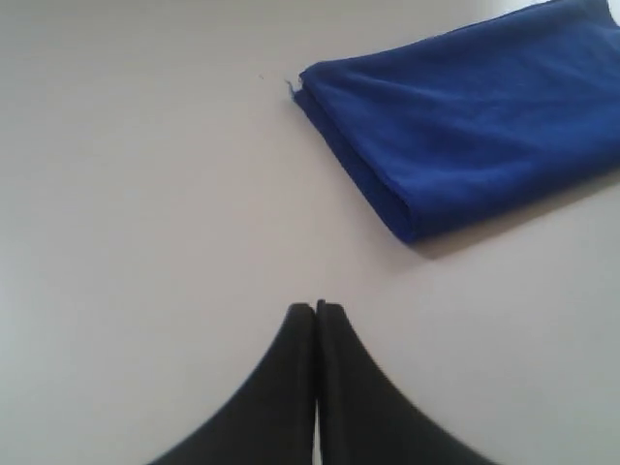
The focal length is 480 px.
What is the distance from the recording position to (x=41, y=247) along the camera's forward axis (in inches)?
10.18

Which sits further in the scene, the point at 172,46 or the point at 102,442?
the point at 172,46

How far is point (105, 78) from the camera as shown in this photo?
0.36 meters

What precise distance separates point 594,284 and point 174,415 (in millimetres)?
220

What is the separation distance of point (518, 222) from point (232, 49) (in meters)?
0.26

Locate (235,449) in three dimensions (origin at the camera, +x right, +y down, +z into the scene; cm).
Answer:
(-0.9, 3.1, 6.2)

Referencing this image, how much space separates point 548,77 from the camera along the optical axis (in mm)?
358

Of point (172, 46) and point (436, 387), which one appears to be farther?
point (172, 46)

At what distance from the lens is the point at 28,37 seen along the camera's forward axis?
0.40 metres

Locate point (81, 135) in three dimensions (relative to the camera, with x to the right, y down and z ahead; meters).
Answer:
(-0.151, -0.050, 0.319)

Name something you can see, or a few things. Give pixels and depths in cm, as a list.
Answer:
- towel (474,117): 32.3 cm

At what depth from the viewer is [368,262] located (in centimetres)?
26.0

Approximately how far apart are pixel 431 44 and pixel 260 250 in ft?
0.71

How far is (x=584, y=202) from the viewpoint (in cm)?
29.5

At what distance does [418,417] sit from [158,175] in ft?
0.84

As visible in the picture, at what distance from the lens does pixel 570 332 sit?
0.24 meters

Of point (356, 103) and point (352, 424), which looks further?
point (356, 103)

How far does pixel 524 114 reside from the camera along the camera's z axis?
12.94 inches
